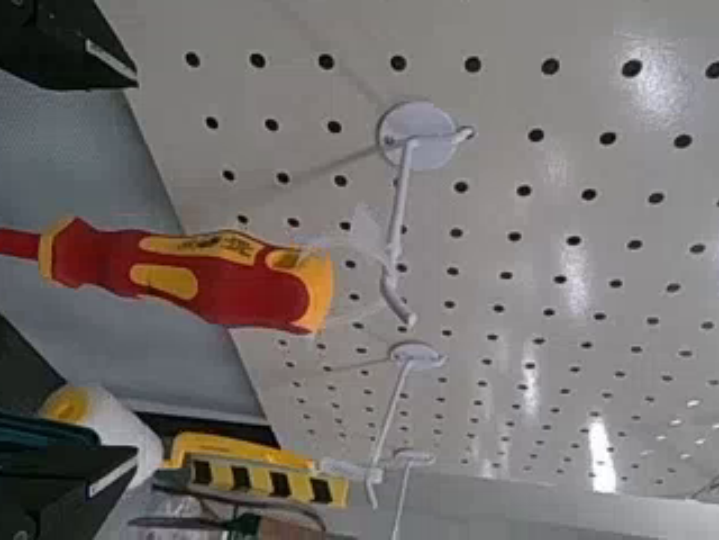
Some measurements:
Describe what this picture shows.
A red and yellow screwdriver hangs from a hook on a white pegboard, with more hooks and a yellow and black item further along and black gripper parts at the left edge.
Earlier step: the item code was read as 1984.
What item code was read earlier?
It was 1984.
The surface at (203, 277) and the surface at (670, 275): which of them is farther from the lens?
surface at (670, 275)
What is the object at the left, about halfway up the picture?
It is a screwdriver with a red and yellow handle.
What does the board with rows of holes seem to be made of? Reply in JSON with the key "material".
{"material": "metal"}
